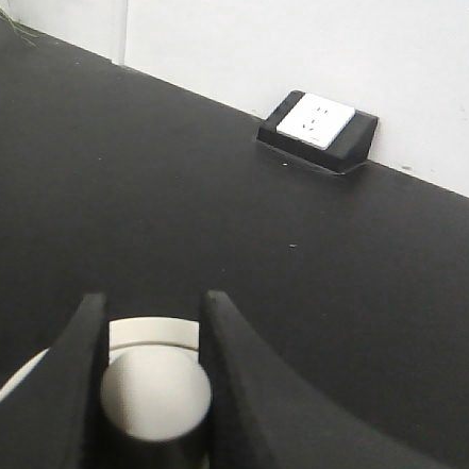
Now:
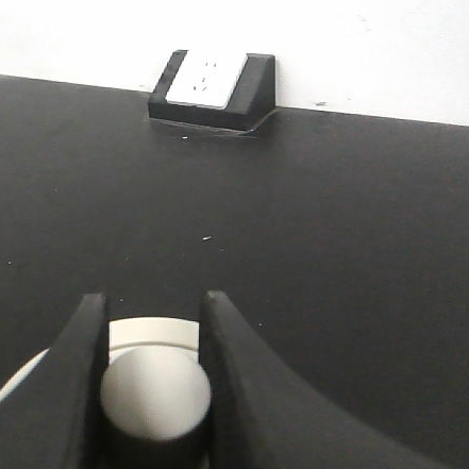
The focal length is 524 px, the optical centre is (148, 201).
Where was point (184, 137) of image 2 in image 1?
[284, 164]
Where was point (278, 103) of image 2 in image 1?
[369, 157]
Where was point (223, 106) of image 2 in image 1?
[324, 148]
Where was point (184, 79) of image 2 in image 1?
[296, 116]
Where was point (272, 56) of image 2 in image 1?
[377, 118]
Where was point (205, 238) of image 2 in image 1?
[291, 245]
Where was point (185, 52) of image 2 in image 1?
[302, 94]
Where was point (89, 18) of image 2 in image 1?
[227, 44]
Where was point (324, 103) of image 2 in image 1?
[409, 168]
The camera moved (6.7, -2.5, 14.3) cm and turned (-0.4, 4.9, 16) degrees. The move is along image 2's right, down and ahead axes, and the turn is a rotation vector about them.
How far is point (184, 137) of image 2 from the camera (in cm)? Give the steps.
In image 1: (284, 164)
Lens distortion: small
Without the rotation = (284, 164) rotated by (0.4, -4.9, -16) degrees = (222, 132)
Shift in x = 222 - 184 = 38 px
Pixels from centre = 222 - 148 = 74 px
Depth = (focal length * move right - pixels from centre * move ahead) / shift = (524 * 6.7 - 74 * 14.3) / 38 = (3510.8 - 1058.2) / 38 = 2452.6 / 38 = 64.5 cm
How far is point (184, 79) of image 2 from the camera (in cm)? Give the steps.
In image 1: (296, 116)
Lens distortion: small
Without the rotation = (296, 116) rotated by (0.4, -4.9, -16) degrees = (220, 83)
Shift in x = 220 - 184 = 36 px
Pixels from centre = 220 - 148 = 72 px
Depth = (focal length * move right - pixels from centre * move ahead) / shift = (524 * 6.7 - 72 * 14.3) / 36 = (3510.8 - 1029.6) / 36 = 2481.2 / 36 = 68.9 cm
